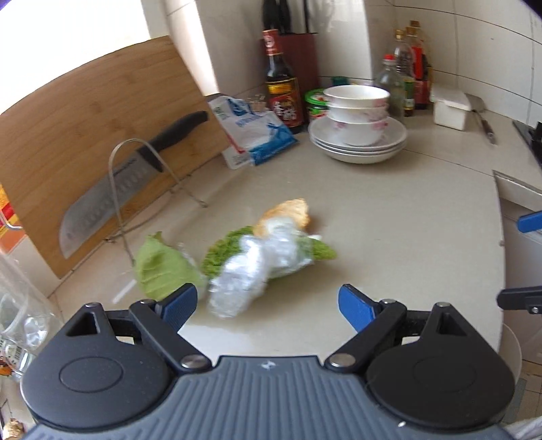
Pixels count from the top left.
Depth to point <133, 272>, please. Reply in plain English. The distance between the lens and point <133, 272> is 12.3 inches.
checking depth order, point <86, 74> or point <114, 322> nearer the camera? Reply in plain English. Of point <114, 322> and point <86, 74>, the one nearer the lens is point <114, 322>.
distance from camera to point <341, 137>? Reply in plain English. The camera is separated from point <341, 137> by 15.9 inches.
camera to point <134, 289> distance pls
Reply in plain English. The range from the camera to point <134, 289> is 11.4 inches.
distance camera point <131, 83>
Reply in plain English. From the viewpoint of this photo, point <131, 83> is 11.8 inches away.
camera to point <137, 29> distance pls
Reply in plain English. Point <137, 29> appears at a camera distance of 14.5 inches.
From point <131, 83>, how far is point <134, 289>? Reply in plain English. distance from point <131, 83> to point <134, 289> is roughly 12.0 inches
